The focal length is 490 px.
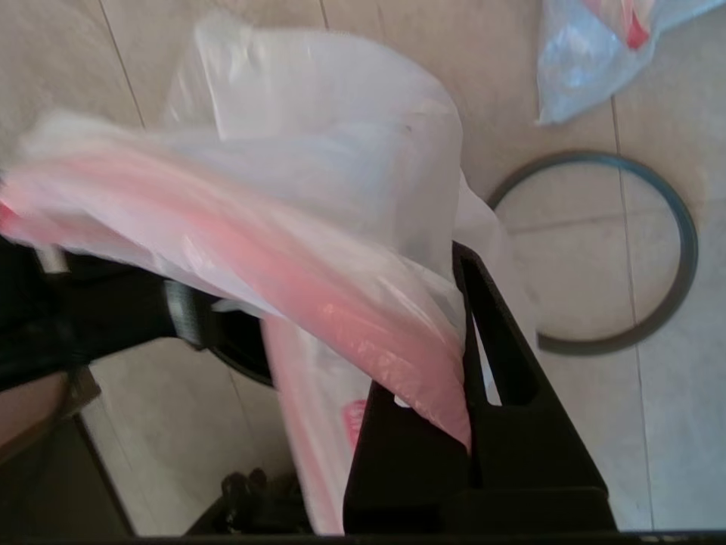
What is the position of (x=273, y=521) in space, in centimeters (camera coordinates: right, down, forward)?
(-10.8, 30.2, 59.3)

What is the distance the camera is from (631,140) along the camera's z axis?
0.515 meters

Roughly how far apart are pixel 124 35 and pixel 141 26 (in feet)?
0.101

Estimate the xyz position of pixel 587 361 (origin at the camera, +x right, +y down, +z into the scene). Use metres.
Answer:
(0.294, 0.116, 0.611)

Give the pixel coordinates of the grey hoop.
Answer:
(595, 250)

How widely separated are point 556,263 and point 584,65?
0.234 m

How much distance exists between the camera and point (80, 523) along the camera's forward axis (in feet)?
3.025

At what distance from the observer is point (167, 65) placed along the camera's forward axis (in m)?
0.667

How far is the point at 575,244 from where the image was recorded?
57.2 cm

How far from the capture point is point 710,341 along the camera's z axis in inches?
21.68

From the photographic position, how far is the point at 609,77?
0.464 metres

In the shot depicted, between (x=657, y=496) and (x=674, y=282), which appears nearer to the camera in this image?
(x=674, y=282)

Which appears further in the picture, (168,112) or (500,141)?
(168,112)

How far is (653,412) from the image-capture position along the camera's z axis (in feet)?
1.976

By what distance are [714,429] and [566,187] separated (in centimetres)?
36.9

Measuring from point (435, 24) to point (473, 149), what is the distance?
14.7 centimetres

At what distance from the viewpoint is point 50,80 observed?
0.741m

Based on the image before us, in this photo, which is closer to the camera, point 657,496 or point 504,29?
point 504,29
